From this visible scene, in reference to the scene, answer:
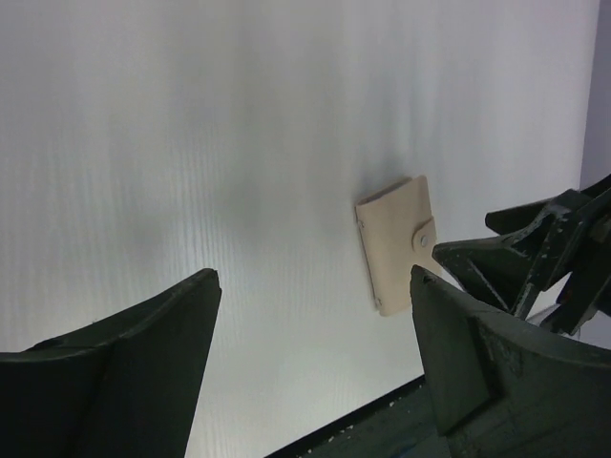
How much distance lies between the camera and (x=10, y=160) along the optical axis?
16.4 cm

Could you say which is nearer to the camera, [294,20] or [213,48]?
[213,48]

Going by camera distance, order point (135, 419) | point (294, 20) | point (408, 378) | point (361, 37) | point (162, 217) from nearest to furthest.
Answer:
point (135, 419), point (162, 217), point (294, 20), point (361, 37), point (408, 378)

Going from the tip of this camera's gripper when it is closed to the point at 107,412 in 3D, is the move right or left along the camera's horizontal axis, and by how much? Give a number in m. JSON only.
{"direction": "left", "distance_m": 0.040}

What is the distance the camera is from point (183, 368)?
0.361 feet

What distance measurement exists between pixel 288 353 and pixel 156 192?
14.9cm

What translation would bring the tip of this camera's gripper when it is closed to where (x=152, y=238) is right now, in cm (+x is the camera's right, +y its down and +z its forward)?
(-8.8, -1.4, 5.6)

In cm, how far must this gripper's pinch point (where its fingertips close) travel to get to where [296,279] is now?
12.3

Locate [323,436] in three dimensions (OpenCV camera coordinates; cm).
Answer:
(1.1, 17.2, 30.8)

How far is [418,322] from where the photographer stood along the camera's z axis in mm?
136

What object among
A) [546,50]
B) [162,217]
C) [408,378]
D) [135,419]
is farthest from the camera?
[546,50]

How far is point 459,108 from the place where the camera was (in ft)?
1.227

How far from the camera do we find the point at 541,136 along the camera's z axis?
0.501 meters

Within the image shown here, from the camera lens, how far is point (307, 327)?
0.283 meters

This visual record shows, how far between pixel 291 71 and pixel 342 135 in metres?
0.061

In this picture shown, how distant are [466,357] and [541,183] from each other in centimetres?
52.3

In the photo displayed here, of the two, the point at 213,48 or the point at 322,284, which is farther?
the point at 322,284

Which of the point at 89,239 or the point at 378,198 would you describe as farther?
the point at 378,198

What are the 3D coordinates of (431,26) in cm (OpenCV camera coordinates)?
(10.8, -18.3, 33.1)

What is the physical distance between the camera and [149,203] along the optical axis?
0.664ft

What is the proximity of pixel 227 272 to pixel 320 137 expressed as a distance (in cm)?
11.5

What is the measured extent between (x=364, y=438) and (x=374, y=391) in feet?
0.139

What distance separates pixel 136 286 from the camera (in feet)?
0.667

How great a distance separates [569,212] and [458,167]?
0.220m

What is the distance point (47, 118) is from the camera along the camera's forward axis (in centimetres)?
17.0

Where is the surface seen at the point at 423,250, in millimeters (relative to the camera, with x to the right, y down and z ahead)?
(102, 19, 336)

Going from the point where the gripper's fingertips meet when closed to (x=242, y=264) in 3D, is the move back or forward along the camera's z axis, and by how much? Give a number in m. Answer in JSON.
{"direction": "forward", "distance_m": 0.093}
